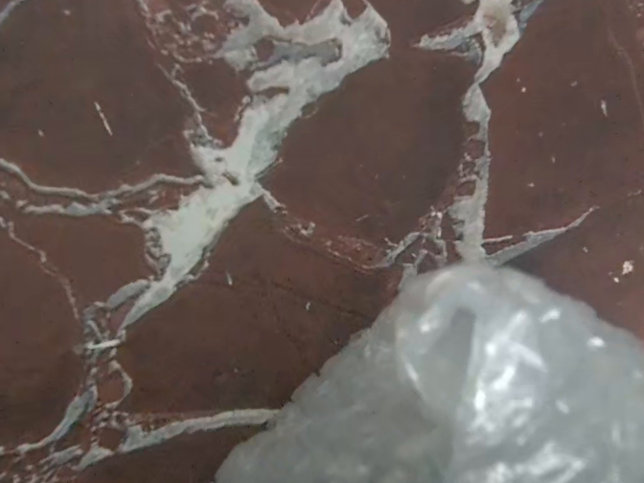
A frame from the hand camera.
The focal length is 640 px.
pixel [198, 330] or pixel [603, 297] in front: pixel [198, 330]
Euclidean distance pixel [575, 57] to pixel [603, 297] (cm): 8
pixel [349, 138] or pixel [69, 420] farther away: pixel [349, 138]
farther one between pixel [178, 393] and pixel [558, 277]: pixel [558, 277]
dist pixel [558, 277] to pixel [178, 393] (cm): 12
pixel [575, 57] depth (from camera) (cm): 22
